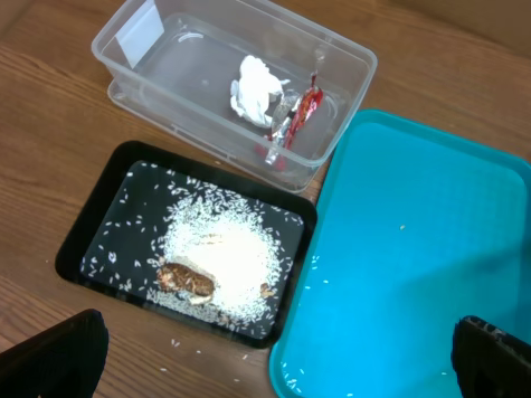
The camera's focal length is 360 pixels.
Q: Which way should the end effector shift to line up with the black tray at 135,157, left or right?
A: left
Q: How far am I from the teal tray at 423,255, measured at the fingertips in millimeters?
A: 430 millimeters
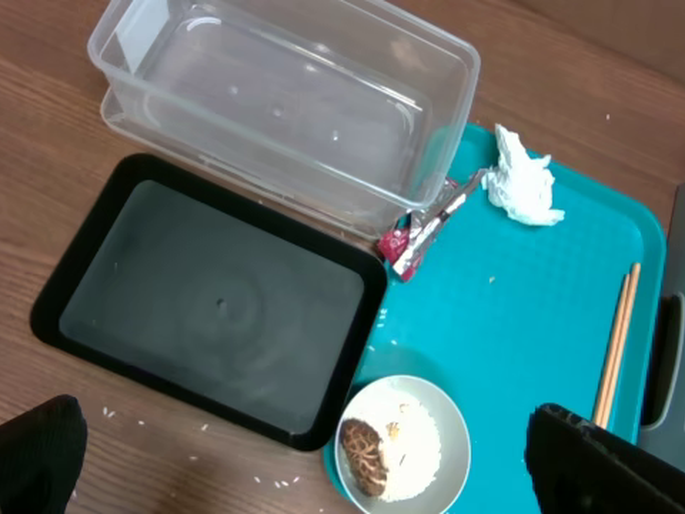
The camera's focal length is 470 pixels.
Q: Which way should the end effector shift to line up with the teal tray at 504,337, left or right?
A: right
Q: How far am I from the bowl at 454,477, measured at the fingertips in millimeters?
A: 377 millimeters
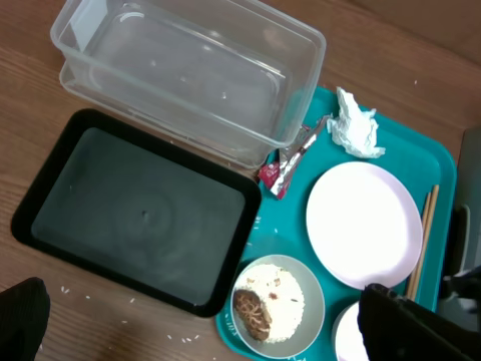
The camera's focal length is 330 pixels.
Q: Which way should the end effector shift to line up with the bowl at 312,290, left or right?
A: right
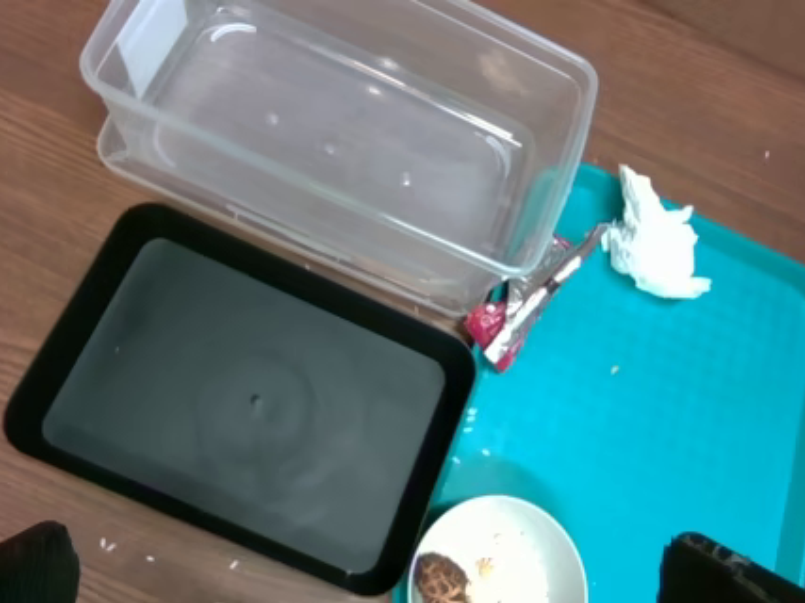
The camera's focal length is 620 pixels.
Q: Which way should the end effector shift to line up with the bowl at 489,521, left or right?
A: right
